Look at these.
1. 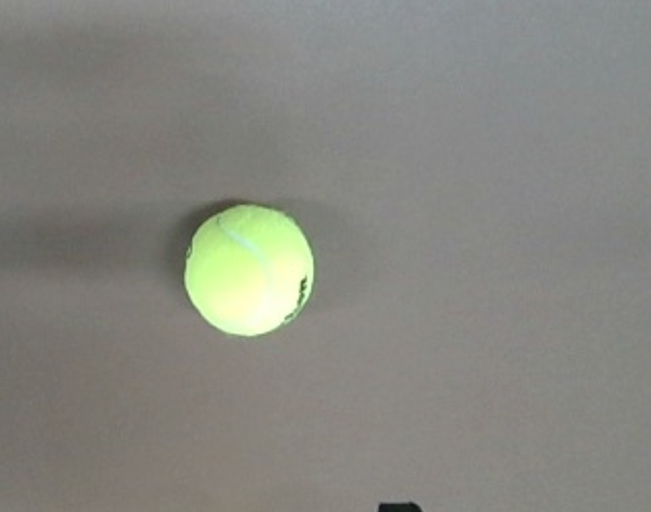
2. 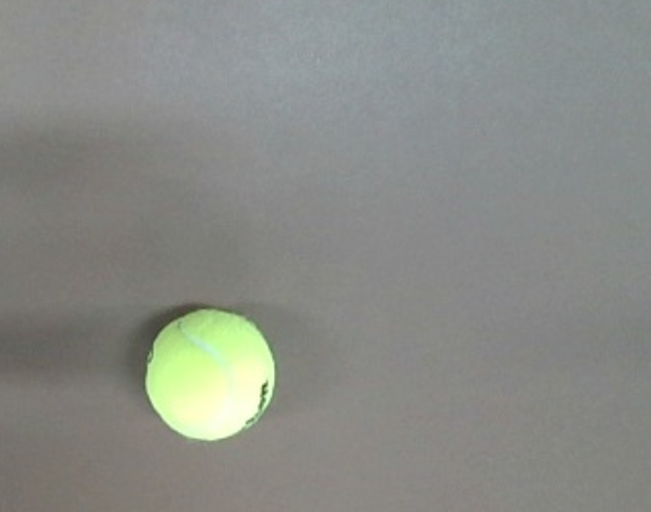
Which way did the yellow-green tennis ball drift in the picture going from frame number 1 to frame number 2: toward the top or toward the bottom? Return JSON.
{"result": "toward the bottom"}
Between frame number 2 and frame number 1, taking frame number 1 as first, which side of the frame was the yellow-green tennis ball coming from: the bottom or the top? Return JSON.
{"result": "the top"}
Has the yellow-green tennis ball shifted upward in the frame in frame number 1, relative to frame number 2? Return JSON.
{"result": "yes"}
